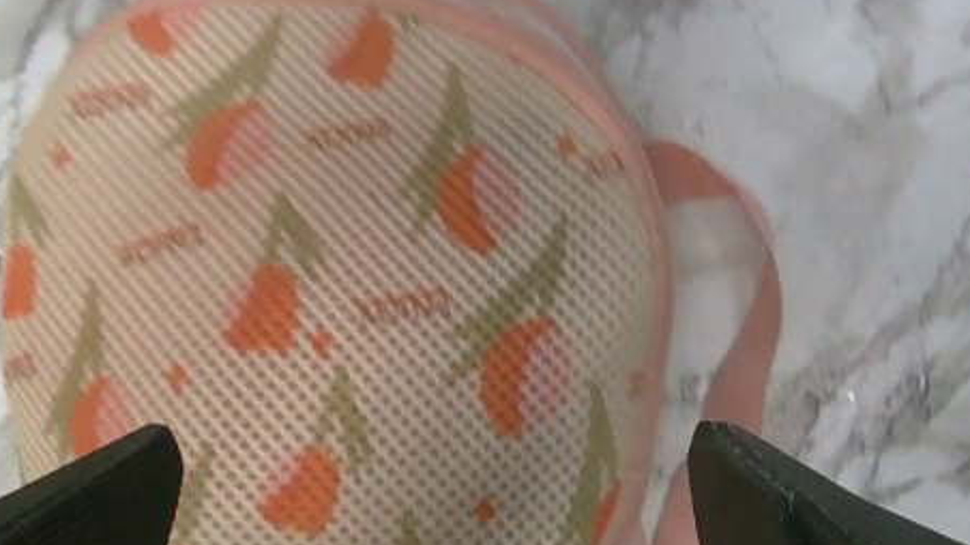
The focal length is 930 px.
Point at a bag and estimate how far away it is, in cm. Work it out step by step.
Location: (333, 337)
Edge pixels: (9, 385), (662, 385)
Span in pixels = 662 − 9 = 653 px
Actual span ≈ 17.1 cm
Distance from the camera = focal length × actual span ÷ span in pixels = 930 × 17.1 ÷ 653 = 24.4 cm
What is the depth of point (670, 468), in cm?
27.1
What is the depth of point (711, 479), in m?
0.138
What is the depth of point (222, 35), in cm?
25.2
